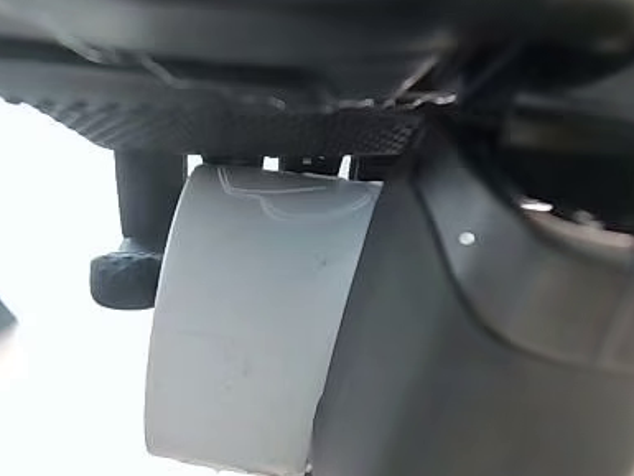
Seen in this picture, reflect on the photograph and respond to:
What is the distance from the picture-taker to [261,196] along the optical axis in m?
0.09

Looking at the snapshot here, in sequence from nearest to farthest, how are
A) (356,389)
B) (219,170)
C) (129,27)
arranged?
(129,27), (356,389), (219,170)

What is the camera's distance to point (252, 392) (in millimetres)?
83

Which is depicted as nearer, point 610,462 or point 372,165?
point 610,462

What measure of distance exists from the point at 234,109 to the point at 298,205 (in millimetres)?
33

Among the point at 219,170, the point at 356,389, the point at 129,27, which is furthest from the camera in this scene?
the point at 219,170

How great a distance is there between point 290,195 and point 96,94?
0.05 metres

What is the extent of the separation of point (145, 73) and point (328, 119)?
27 mm

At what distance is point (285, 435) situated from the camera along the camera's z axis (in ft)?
0.28

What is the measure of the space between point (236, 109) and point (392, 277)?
28 millimetres

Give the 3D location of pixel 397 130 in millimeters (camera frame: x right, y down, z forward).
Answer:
(12, -16, 76)

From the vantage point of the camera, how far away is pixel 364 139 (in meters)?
0.08

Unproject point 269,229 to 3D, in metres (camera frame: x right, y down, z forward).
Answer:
(-0.009, -0.001, 0.088)

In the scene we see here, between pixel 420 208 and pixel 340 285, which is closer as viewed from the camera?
pixel 420 208

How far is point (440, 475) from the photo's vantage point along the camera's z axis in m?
0.06

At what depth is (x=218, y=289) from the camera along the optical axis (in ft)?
0.28

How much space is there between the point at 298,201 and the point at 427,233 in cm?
4.2

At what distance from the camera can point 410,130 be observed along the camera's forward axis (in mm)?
77

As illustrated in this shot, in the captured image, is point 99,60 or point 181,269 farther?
point 181,269

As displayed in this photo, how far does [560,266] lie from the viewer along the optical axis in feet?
0.15

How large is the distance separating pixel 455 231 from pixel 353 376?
0.03 metres

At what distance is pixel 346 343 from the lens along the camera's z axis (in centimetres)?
7.3

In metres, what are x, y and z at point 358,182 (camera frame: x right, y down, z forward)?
(0.008, -0.011, 0.099)
